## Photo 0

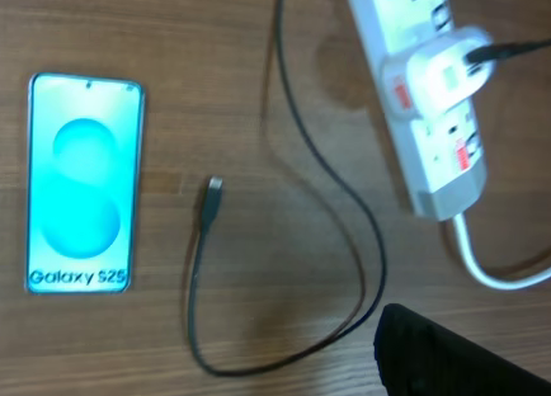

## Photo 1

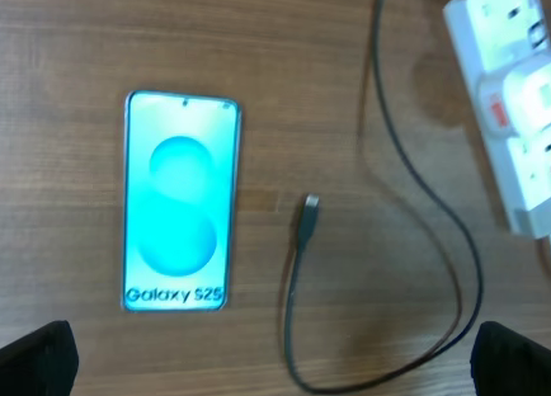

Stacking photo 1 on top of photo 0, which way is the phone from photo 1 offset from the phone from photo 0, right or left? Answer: right
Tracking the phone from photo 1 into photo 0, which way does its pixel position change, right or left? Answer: left
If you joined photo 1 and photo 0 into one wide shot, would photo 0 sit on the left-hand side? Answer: no
